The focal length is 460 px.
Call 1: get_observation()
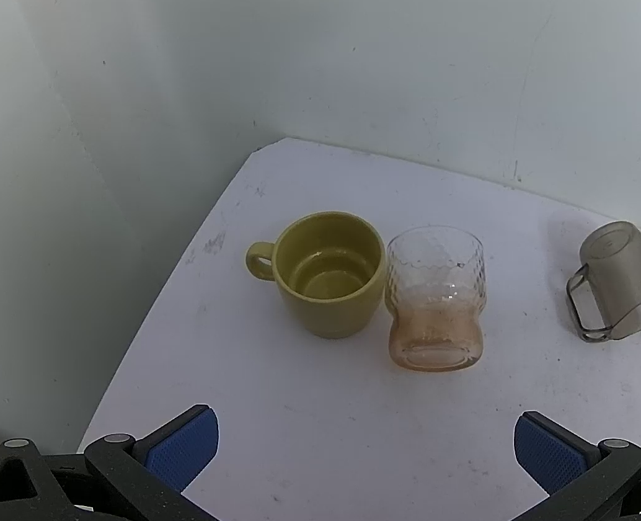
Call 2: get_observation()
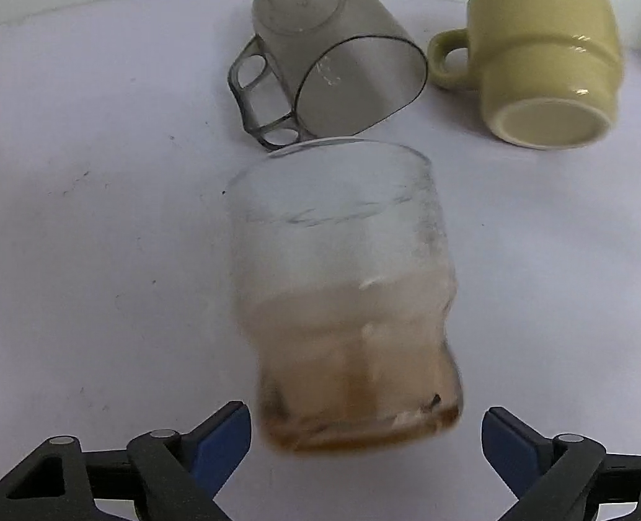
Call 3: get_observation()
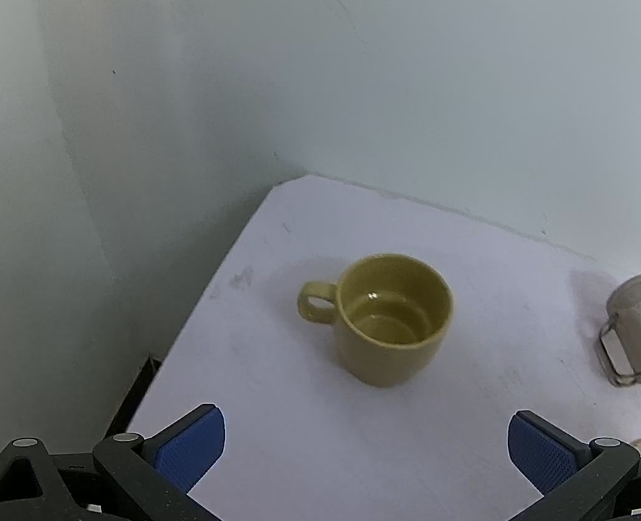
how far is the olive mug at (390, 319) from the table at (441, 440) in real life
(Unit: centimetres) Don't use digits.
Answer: Eleven centimetres.
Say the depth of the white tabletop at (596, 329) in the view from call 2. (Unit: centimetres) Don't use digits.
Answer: Twenty centimetres.
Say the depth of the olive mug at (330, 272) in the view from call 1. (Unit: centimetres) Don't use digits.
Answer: Forty-two centimetres.
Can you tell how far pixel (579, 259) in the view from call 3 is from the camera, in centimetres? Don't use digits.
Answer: Forty-seven centimetres.
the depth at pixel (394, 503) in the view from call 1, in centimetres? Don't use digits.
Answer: Thirty-two centimetres.
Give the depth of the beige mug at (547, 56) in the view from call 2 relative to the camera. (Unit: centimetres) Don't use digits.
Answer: Eighteen centimetres.
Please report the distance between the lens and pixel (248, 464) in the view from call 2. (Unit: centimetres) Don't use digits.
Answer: Nineteen centimetres.
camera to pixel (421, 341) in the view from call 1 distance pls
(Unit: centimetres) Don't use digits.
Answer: Thirty-four centimetres.
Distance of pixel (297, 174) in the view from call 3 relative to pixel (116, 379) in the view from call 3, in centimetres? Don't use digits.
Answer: Seventy-eight centimetres.
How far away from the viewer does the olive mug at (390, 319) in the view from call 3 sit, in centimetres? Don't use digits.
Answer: Forty centimetres.
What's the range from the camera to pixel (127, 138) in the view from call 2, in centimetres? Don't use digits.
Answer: Twenty-six centimetres.
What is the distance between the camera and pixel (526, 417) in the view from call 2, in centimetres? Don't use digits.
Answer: Nineteen centimetres.
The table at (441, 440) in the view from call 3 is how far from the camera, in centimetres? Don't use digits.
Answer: Thirty-four centimetres.
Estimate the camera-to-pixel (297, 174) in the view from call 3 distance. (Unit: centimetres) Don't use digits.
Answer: Fifty-six centimetres.
